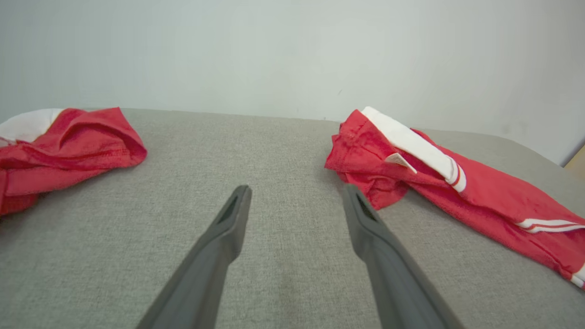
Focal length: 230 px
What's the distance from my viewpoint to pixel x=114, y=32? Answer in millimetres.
Its depth is about 467 millimetres.
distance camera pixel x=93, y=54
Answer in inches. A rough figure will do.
The depth is 19 inches.
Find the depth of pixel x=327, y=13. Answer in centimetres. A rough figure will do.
54 centimetres, roughly.
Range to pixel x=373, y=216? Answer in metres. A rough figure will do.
Its depth is about 0.08 metres.
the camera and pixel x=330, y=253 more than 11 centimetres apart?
Yep.
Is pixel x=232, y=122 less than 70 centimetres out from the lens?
Yep.
